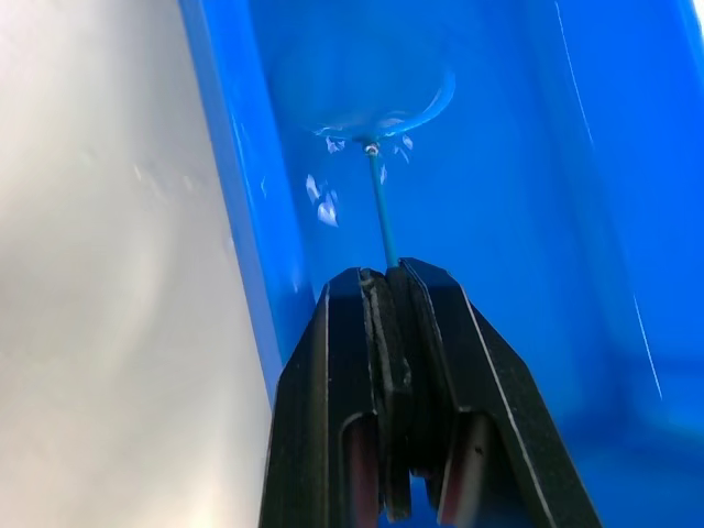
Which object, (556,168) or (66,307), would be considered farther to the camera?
(556,168)

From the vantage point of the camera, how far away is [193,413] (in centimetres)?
14.2

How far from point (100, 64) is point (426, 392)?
0.153m

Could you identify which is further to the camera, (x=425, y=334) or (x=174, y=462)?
(x=174, y=462)

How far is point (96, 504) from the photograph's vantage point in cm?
12.8

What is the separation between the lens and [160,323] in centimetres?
14.1

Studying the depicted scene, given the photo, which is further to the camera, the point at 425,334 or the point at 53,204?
the point at 53,204

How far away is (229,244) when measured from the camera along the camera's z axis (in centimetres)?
15.4

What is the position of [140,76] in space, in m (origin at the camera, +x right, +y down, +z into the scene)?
(-0.074, -0.064, 0.149)

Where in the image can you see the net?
(369, 110)

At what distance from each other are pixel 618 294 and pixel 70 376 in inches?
8.39

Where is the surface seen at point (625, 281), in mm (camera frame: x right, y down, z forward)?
(120, 9, 186)

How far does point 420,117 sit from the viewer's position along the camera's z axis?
0.145m

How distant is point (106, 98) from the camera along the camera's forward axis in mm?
144

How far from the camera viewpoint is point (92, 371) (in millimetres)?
133

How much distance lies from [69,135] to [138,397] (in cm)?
8.7

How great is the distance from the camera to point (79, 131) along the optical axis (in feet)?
0.457

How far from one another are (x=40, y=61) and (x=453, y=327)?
156mm
